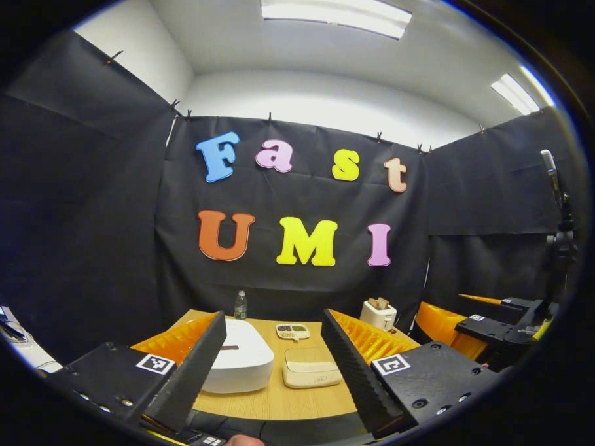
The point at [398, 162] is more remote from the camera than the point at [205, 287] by nineteen centimetres.
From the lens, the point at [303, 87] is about one hundred forty-four centimetres away.
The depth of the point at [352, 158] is one hundred nineteen centimetres.
